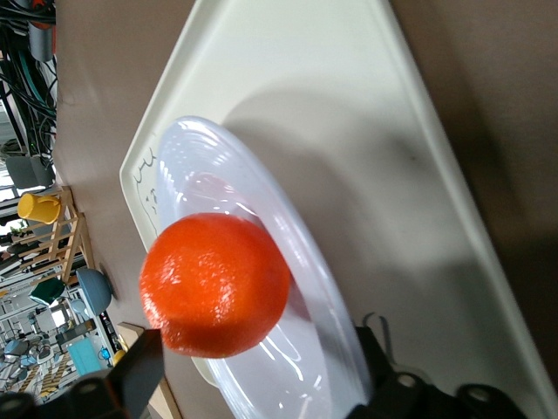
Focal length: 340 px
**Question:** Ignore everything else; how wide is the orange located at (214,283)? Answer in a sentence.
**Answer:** To fit around the orange located at (214,283), the fingers should spread 7.4 centimetres.

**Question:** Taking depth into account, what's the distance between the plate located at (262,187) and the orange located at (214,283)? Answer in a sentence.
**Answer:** The 3D distance between the plate located at (262,187) and the orange located at (214,283) comes to 5.3 centimetres.

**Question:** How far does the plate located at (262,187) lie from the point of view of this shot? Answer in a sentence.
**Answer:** The camera sees the plate located at (262,187) at a depth of 12.1 centimetres.

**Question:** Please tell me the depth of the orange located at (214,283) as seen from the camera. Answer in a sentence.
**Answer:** Looking through the camera, the orange located at (214,283) is about 14.7 centimetres away.

